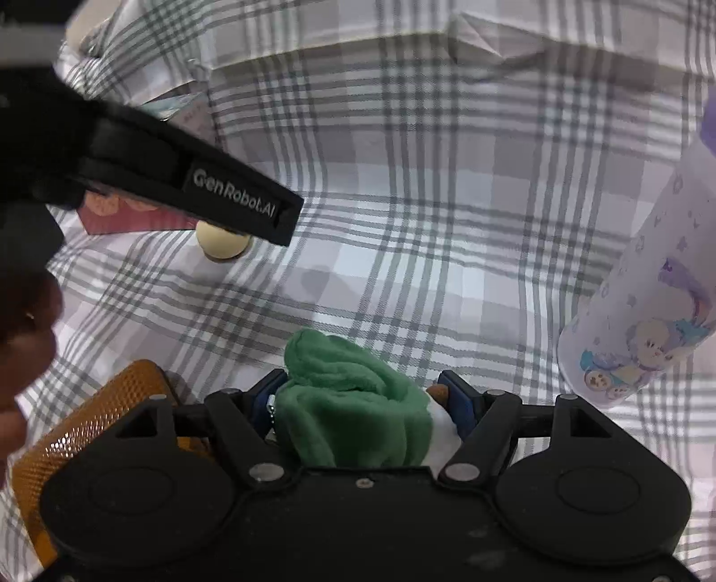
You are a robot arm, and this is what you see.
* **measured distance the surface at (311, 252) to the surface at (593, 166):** 0.19 meters
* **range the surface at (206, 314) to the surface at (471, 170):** 0.18 meters
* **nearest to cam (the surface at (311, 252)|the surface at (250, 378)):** the surface at (250, 378)
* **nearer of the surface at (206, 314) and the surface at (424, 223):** the surface at (206, 314)
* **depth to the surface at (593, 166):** 0.15 meters
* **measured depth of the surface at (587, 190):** 0.16 meters
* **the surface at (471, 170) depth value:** 0.19 meters
